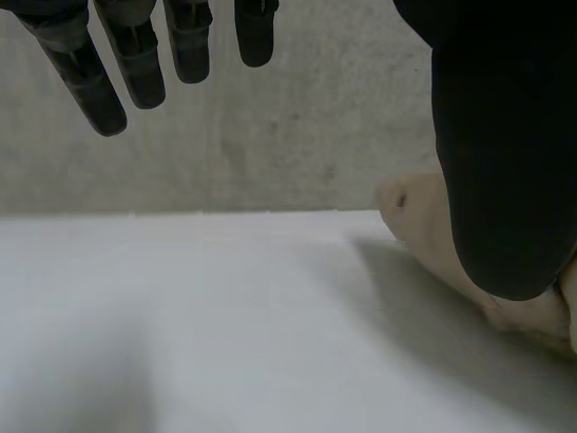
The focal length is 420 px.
distance camera to pixel [90, 226]:
59.8 cm
pixel [414, 95] distance from viewpoint:
77.5 cm
closer one (pixel [315, 113], pixel [155, 296]):
pixel [155, 296]
